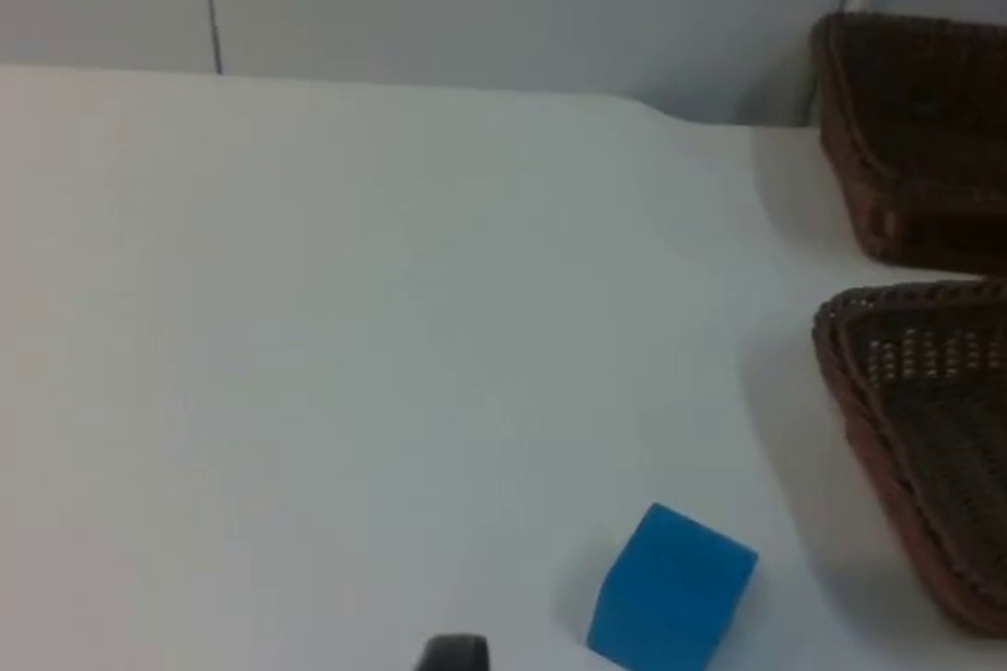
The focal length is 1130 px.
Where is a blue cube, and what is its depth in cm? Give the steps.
Location: (674, 587)
Edges: (611, 572), (725, 628)
Size in pixels = sqrt((725 - 611)**2 + (628 - 572)**2) = 127 px
Physical size ~ 4.9 cm
Depth = focal length * physical size / size in pixels = 1130 * 4.9 / 127 = 43.6 cm
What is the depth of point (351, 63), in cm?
72.3
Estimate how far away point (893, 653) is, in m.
0.491
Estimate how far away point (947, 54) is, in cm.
72.1
